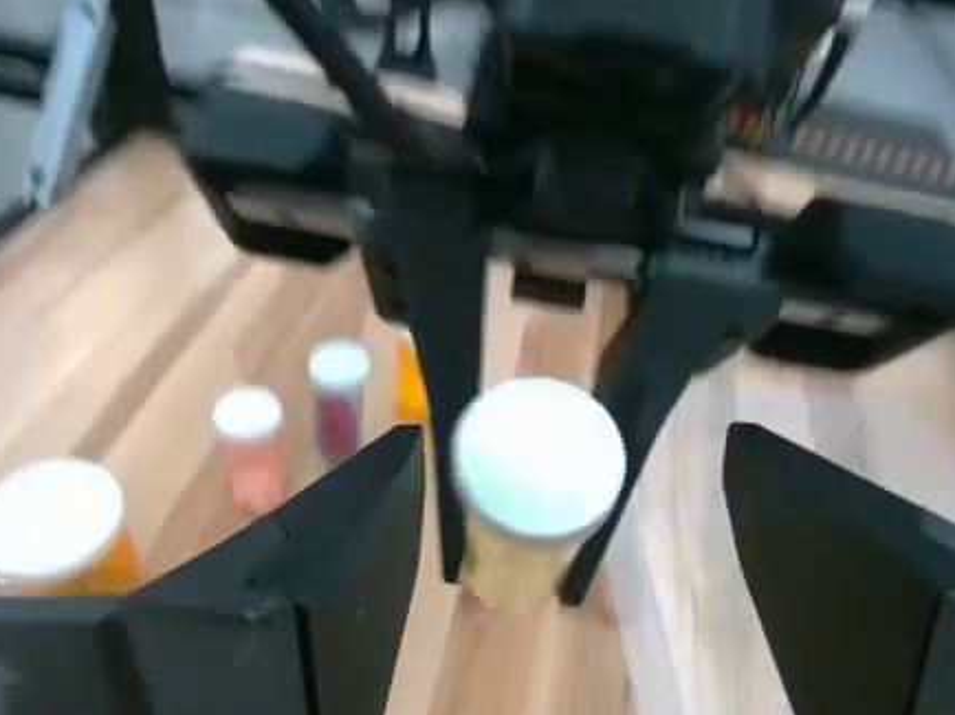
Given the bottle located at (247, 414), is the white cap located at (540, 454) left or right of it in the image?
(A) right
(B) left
A
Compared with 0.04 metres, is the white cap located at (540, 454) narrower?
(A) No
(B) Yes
B
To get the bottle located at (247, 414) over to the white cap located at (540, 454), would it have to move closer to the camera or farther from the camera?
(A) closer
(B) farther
A
